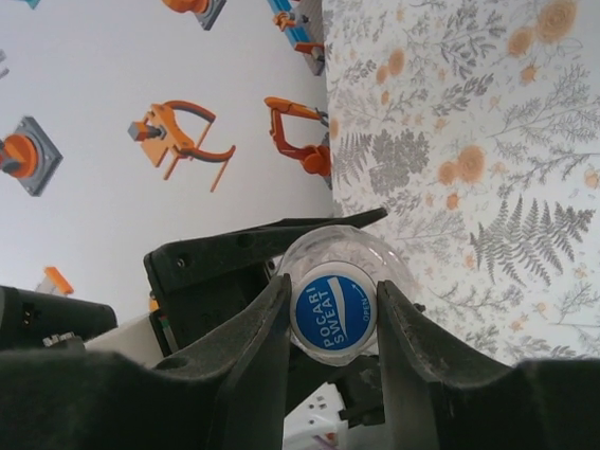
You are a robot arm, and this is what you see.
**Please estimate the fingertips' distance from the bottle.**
Distance from the fingertips to the bottle: 0.016 meters.

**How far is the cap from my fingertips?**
Measured at the fingertips, my distance to the cap is 0.016 meters.

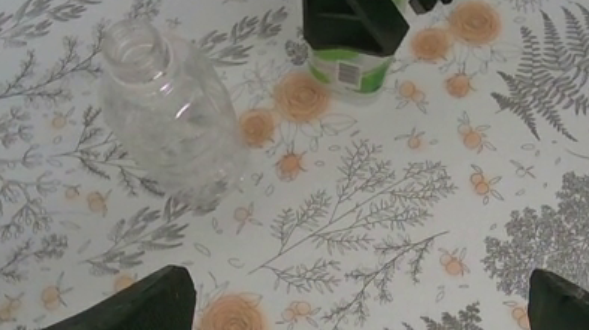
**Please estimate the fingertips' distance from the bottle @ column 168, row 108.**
Distance from the fingertips to the bottle @ column 168, row 108: 0.178 meters.

